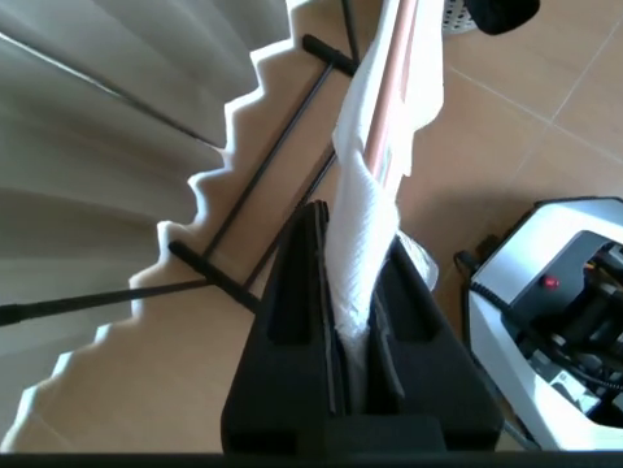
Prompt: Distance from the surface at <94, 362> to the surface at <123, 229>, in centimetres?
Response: Looks like 55.9 centimetres.

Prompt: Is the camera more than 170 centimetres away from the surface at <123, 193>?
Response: no

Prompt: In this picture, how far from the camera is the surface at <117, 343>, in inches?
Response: Maybe 54.9 inches.

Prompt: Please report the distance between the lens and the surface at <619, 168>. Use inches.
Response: Roughly 44.1 inches.

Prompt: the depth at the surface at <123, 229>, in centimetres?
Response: 115.0 centimetres from the camera.

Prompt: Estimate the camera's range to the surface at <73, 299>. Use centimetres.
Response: 66.5 centimetres, roughly.

